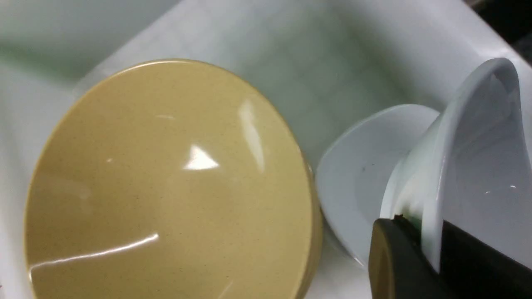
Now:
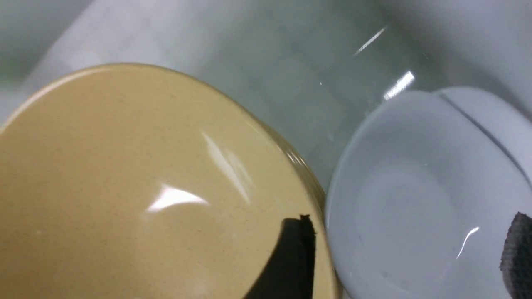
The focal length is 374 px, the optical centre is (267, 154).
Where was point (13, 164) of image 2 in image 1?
[86, 122]
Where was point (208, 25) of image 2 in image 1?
[235, 49]
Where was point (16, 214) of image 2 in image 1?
[79, 160]
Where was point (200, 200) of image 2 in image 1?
[218, 168]
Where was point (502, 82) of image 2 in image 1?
[446, 104]
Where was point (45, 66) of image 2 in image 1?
[96, 68]
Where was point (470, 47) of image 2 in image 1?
[425, 78]
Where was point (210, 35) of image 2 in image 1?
[236, 57]
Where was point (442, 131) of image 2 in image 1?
[400, 134]
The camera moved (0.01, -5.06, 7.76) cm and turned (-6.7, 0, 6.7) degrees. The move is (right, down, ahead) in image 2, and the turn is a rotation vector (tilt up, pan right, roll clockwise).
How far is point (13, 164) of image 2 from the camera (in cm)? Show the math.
In image 1: (86, 122)
Lens distortion: small
Corrected for the turn = (86, 122) rotated by (6.7, 0, -6.7) degrees = (78, 99)
Shift in x = 78 − 13 = 65 px
Pixels from centre = 78 − 267 = -189 px
Depth = (focal length × move right − pixels from centre × move ahead) ÷ shift = (374 × 0.01 − (-189) × 7.76) ÷ 65 = (3.74 − (-1466.64)) ÷ 65 = 1470.38 ÷ 65 = 22.6 cm
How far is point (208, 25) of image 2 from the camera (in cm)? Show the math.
In image 1: (235, 49)
Lens distortion: small
Corrected for the turn = (235, 49) rotated by (6.7, 0, -6.7) degrees = (219, 5)
Shift in y = 5 − 25 = -20 px
Pixels from centre = 5 − 154 = -149 px
Depth = (focal length × move down − pixels from centre × move ahead) ÷ shift = (374 × (-5.06) − (-149) × 7.76) ÷ (-20) = (-1892.44 − (-1156.24)) ÷ (-20) = -736.2 ÷ (-20) = 36.8 cm
